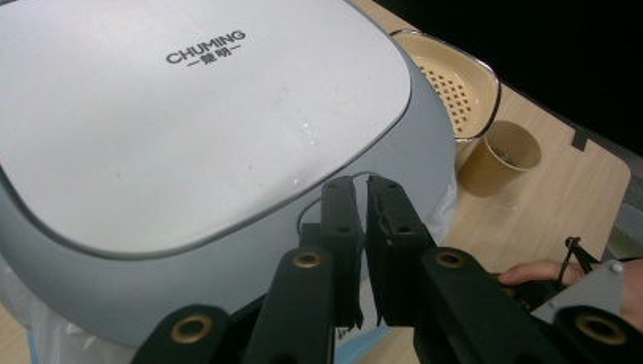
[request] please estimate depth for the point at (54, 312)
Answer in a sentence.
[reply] The camera is separated from the point at (54, 312) by 102 millimeters.
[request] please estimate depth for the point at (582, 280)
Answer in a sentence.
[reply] The camera is separated from the point at (582, 280) by 235 millimeters.
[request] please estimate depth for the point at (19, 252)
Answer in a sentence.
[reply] The camera is separated from the point at (19, 252) by 103 millimeters.
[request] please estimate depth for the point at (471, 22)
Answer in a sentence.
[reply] The camera is separated from the point at (471, 22) by 1112 millimeters.
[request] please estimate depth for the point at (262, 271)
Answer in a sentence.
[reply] The camera is separated from the point at (262, 271) by 109 millimeters.
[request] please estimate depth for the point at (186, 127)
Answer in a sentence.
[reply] The camera is separated from the point at (186, 127) by 132 millimeters.
